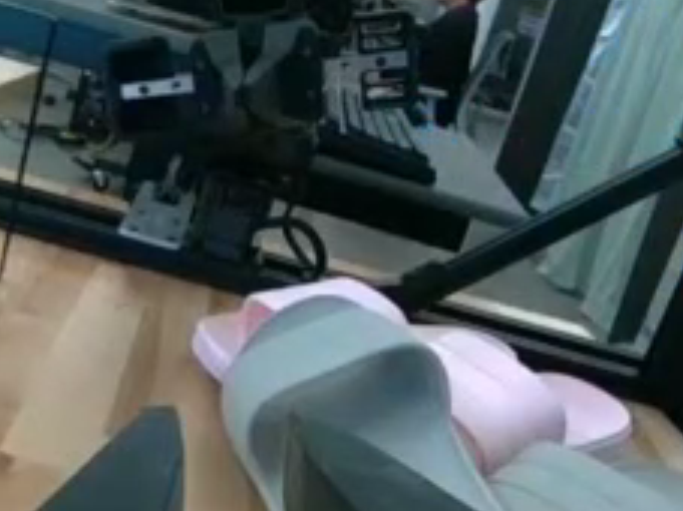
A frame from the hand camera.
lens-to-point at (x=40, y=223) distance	748mm
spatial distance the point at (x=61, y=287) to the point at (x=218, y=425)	188mm
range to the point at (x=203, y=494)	459mm
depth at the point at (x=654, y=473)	574mm
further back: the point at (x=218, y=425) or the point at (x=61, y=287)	The point at (x=61, y=287)
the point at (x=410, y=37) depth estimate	603mm
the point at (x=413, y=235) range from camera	1062mm
